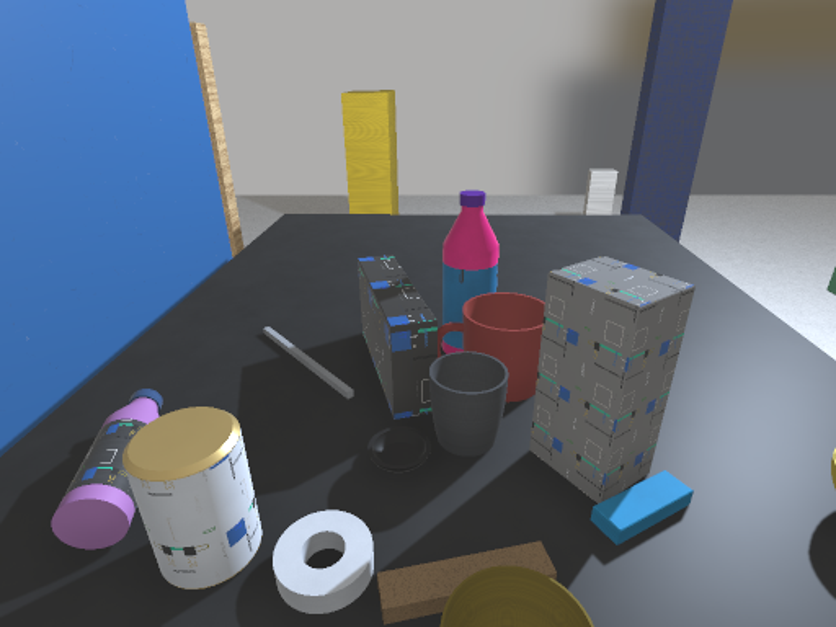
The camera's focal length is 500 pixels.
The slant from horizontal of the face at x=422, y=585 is 0 degrees.
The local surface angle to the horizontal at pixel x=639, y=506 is 1 degree.
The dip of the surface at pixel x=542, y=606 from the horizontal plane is 63 degrees.
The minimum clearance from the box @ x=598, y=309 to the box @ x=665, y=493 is 0.3 inches.
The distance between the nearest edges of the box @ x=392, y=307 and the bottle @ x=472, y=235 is 1.8 inches.
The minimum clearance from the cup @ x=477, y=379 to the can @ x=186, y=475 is 6.7 inches.
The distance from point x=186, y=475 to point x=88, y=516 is 5.1 inches.
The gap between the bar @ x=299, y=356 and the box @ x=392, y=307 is 1.4 inches.
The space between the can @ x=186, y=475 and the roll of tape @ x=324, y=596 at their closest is 0.8 inches.
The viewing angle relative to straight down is 64 degrees.
